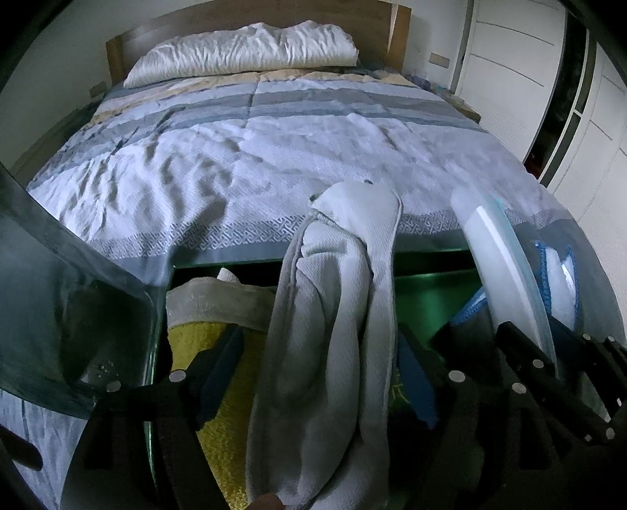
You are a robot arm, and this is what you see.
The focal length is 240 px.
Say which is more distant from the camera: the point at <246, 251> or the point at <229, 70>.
point at <229, 70>
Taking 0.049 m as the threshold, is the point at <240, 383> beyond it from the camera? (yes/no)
yes
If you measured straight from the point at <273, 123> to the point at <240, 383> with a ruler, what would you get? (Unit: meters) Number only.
0.416
